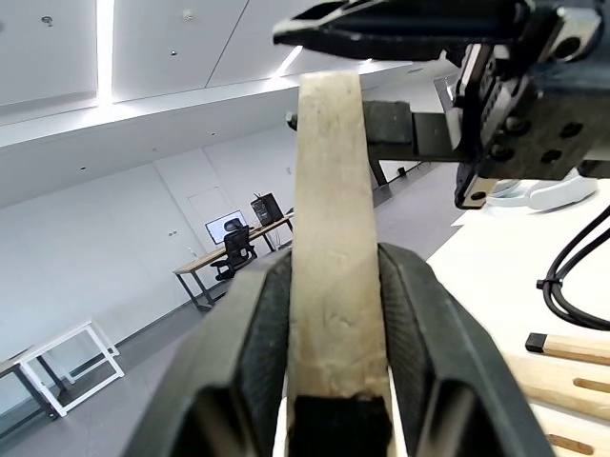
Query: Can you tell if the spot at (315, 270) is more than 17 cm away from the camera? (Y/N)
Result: N
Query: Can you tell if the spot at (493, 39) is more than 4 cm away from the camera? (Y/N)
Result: Y
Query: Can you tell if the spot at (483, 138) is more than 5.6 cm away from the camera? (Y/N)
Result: Y
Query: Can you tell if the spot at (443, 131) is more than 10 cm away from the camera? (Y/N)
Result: Y
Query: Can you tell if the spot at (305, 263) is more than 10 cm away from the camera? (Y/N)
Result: N
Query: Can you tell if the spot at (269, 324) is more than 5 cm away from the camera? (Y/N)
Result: Y
